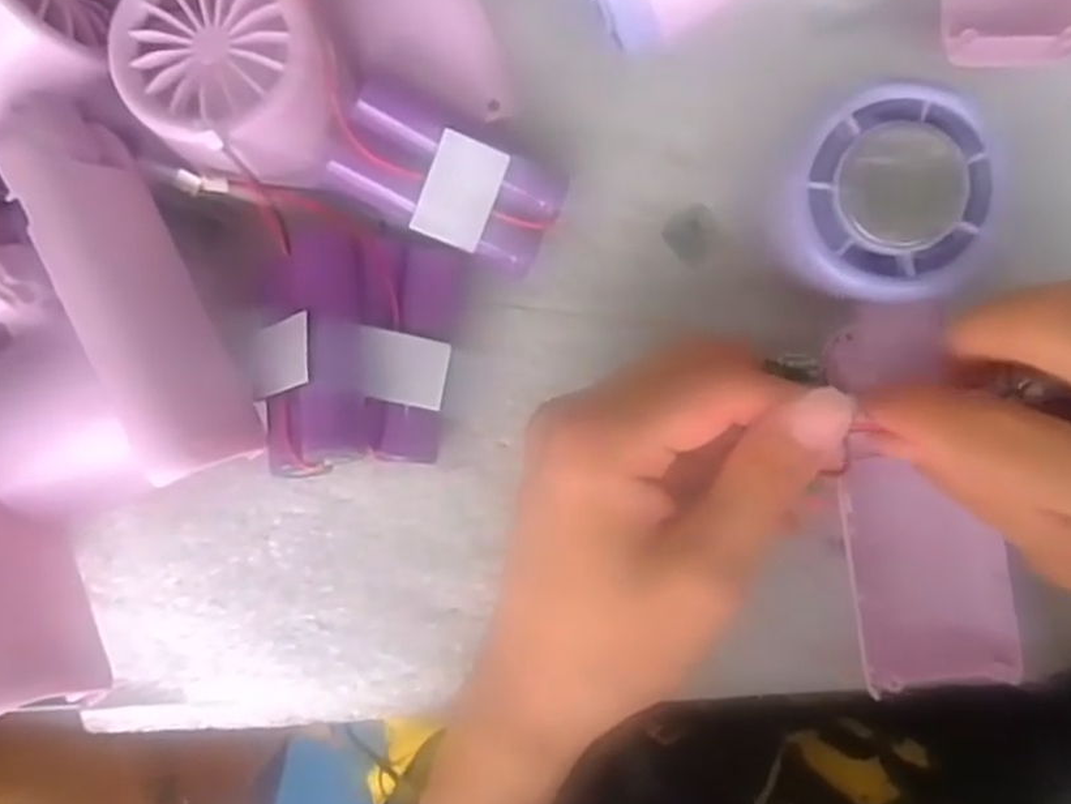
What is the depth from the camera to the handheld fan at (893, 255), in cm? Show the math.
Edges: (877, 83), (912, 690)
Physical size across the line of sight ≈ 16.7 cm
Size in the image = √((912 - 877)² + (690 - 83)²) = 608 px
Focal length ≈ 910 px
Depth = focal length · physical size / size in the image = 910 · 16.7 / 608 = 25.0 cm
